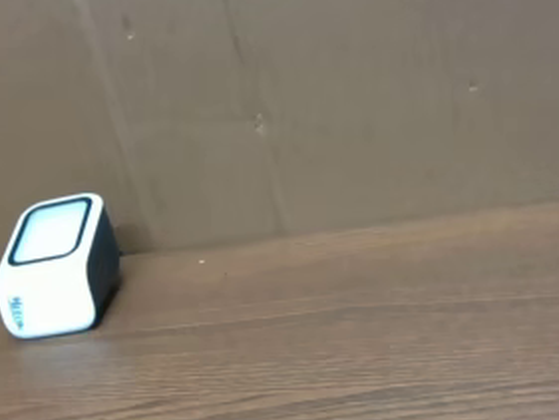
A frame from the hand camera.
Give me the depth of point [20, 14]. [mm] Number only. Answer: 626
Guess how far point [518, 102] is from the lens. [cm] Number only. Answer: 56.8
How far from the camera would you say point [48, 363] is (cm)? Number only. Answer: 52.1
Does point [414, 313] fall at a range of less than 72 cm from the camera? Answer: Yes.
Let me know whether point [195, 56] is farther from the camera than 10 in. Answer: Yes.
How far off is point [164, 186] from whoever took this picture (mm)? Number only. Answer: 670
